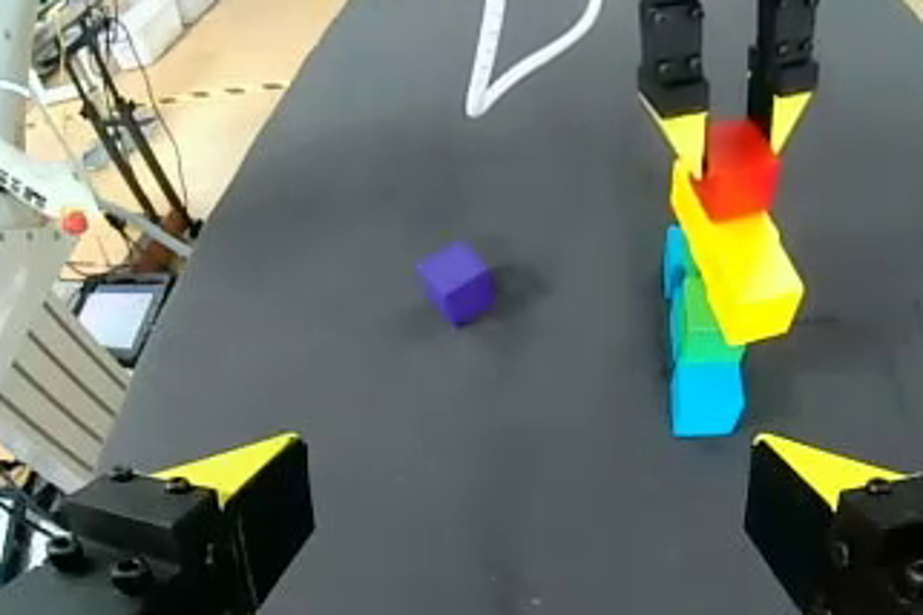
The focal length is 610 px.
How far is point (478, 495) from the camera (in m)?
0.27
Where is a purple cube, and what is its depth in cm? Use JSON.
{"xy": [458, 280], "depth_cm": 32.9}
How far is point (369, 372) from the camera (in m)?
0.33
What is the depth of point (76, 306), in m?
0.90
